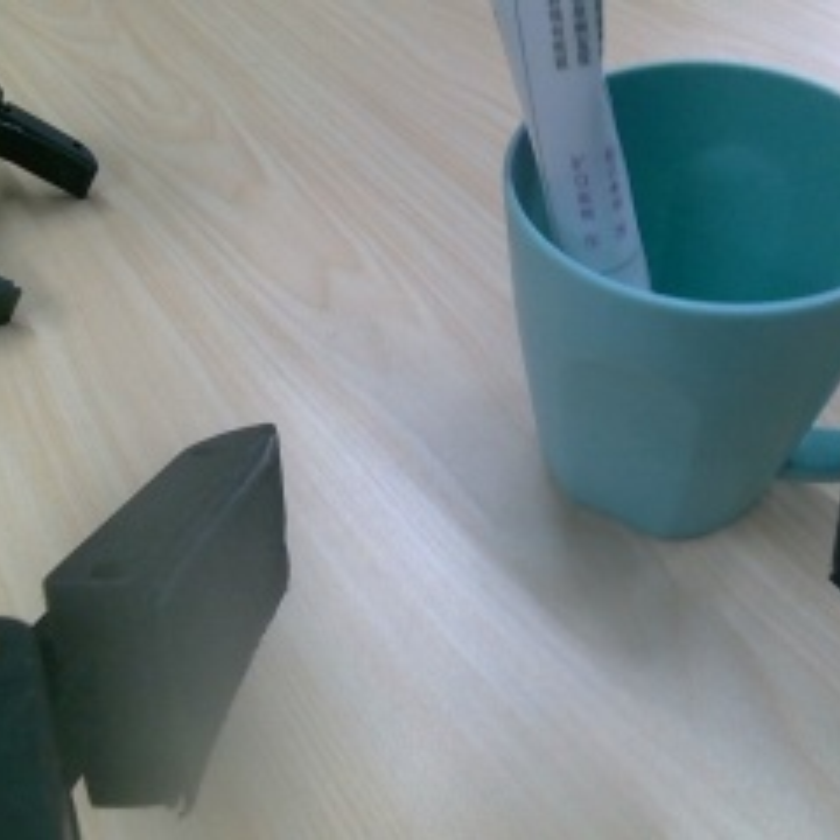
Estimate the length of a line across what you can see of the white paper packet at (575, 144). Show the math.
Physical size ≈ 1.6 cm
Opposite edges: (534, 152), (616, 137)
Size in the image = sqrt((616 - 534)^2 + (152 - 137)^2) = 83 px
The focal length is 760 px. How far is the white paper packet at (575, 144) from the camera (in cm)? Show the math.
Distance = focal length * physical size / size in the image = 760 * 1.6 / 83 = 14.7 cm
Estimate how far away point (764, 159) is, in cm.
19.3
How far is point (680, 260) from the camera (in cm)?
22.2
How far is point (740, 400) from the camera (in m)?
0.157
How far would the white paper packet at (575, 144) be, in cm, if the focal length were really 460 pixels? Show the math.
Distance = focal length * physical size / size in the image = 460 * 1.6 / 83 = 8.9 cm
